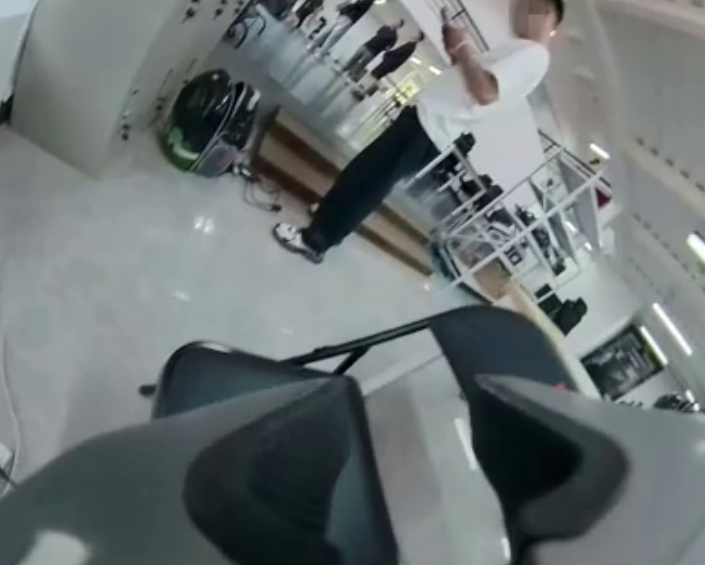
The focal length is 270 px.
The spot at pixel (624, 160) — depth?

About 220.5cm

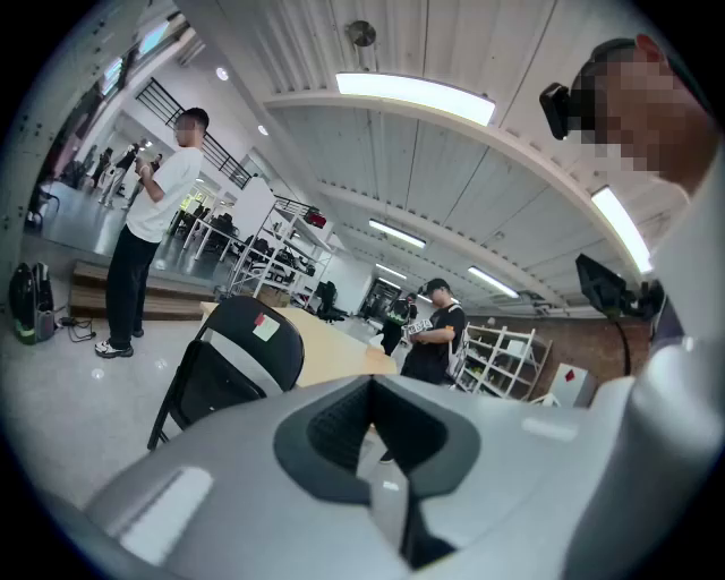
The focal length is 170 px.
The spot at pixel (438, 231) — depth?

About 285.0cm

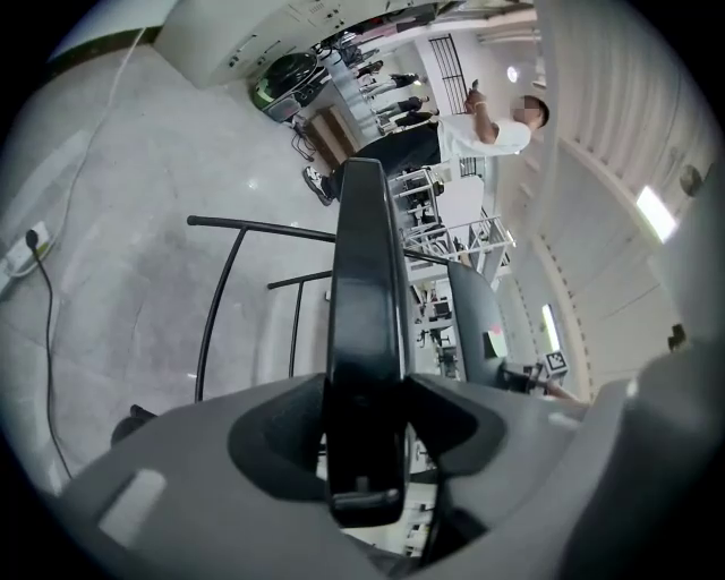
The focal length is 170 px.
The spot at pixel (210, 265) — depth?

About 43.0cm

